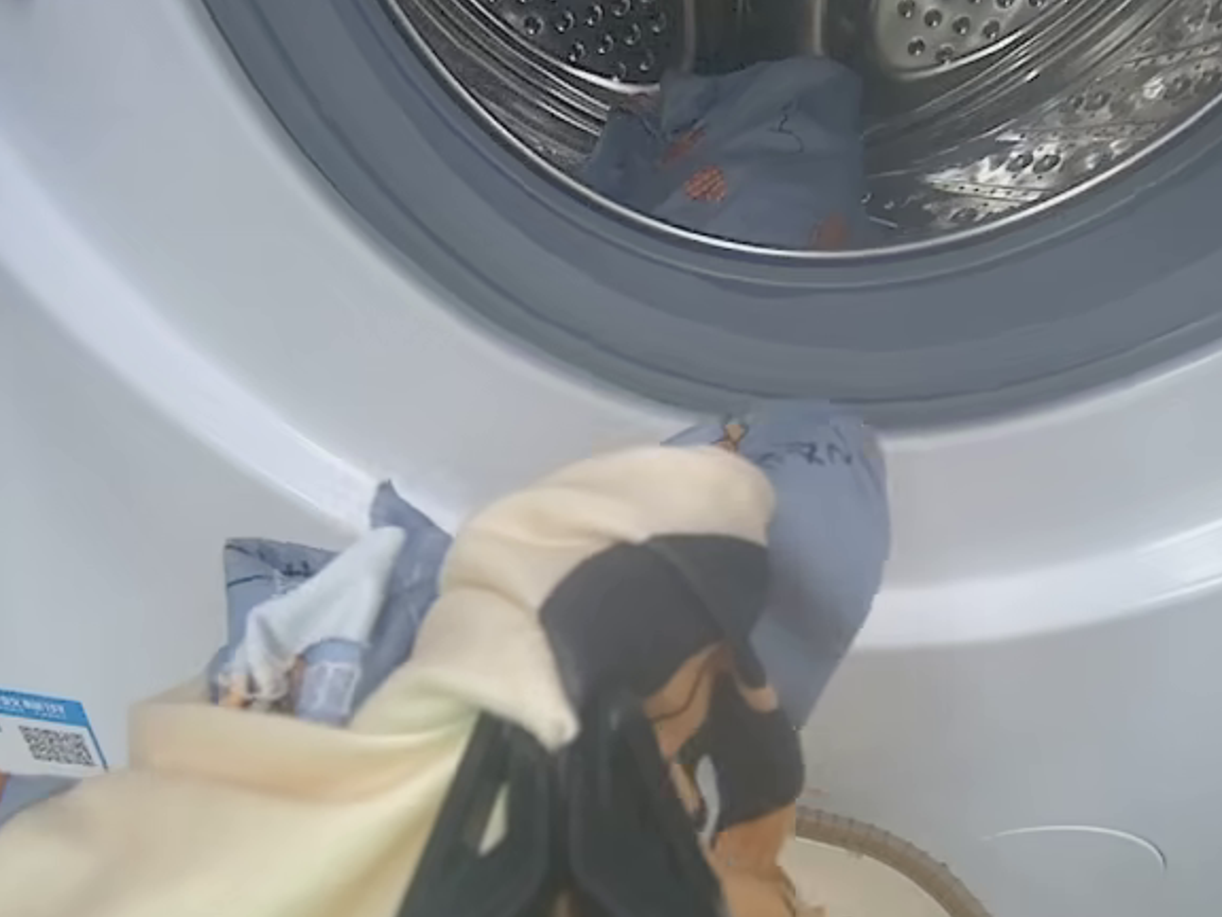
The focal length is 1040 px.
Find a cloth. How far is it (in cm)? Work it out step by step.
Location: (728, 153)
Endpoints: (590, 152), (862, 152)
Size in the image = 862 - 590 = 272 px
Real size: about 13.3 cm
Depth = focal length * real size / size in the image = 1040 * 13.3 / 272 = 50.9 cm
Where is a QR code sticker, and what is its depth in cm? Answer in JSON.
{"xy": [58, 748], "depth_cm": 40.9}
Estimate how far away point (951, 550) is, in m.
0.33
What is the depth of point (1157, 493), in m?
0.31
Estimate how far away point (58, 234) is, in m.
0.26
